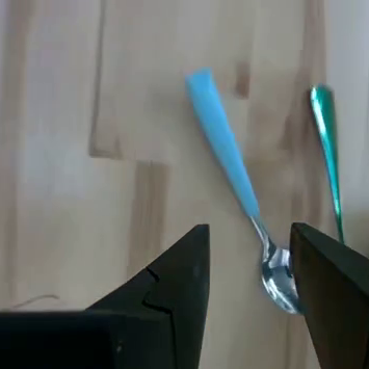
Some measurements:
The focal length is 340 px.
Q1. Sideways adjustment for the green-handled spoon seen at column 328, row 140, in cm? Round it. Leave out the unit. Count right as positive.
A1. 6

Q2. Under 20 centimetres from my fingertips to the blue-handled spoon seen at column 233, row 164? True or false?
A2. true

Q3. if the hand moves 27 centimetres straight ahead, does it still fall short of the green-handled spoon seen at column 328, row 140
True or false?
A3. false

